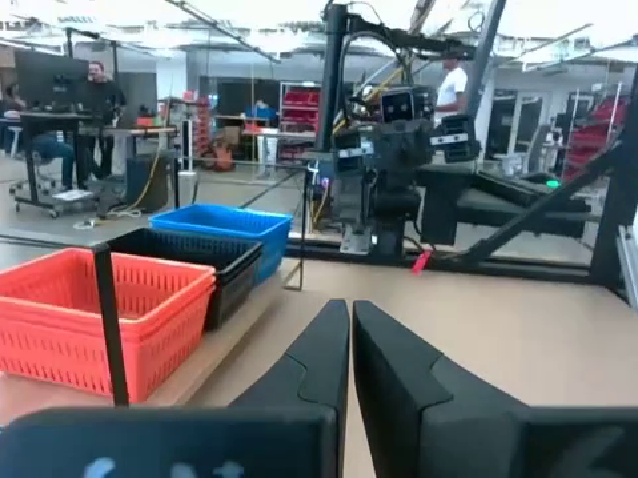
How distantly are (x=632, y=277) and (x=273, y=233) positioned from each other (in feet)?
1.74

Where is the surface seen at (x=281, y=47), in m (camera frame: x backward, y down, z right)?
(-3.284, -1.462, -0.287)

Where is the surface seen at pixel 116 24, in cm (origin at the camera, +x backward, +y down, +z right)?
(-328.4, -165.5, -156.6)

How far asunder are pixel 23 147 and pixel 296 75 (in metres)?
2.08

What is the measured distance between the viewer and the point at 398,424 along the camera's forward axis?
0.224ft

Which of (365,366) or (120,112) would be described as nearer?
(365,366)

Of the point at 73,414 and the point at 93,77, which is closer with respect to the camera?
the point at 73,414

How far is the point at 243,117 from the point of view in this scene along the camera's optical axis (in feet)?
11.13

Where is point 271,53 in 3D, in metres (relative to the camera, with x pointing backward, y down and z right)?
(-3.311, -1.423, -0.372)

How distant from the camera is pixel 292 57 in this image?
334.9 centimetres

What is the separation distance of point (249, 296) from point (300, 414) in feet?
1.49

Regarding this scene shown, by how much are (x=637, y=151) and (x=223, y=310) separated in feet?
2.08

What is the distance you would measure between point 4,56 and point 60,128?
1.15 meters

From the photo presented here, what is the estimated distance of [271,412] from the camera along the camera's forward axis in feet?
0.12

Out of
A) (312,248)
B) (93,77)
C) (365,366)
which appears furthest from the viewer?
(93,77)

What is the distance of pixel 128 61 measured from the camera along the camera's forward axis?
11.108 feet

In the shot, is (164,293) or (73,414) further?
(164,293)

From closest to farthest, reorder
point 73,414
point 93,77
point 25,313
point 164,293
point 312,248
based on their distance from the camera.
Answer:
1. point 73,414
2. point 25,313
3. point 164,293
4. point 312,248
5. point 93,77

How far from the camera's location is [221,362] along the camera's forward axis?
380 mm

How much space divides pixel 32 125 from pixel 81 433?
3.67m

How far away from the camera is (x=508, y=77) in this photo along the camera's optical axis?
2.98 metres

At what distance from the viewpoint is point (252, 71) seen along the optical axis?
3.41m

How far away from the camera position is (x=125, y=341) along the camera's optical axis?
0.954 ft
